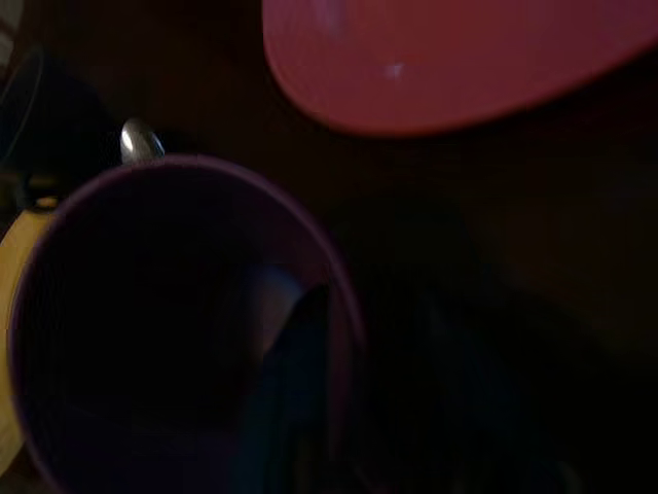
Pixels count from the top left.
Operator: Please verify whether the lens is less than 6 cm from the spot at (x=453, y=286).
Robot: No.
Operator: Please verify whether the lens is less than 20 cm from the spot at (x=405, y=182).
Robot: Yes.
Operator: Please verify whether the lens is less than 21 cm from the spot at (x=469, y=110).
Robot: Yes.
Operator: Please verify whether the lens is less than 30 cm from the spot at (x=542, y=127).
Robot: Yes.
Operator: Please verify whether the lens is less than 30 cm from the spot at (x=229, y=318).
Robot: Yes.
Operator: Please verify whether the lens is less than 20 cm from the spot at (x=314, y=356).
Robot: Yes.
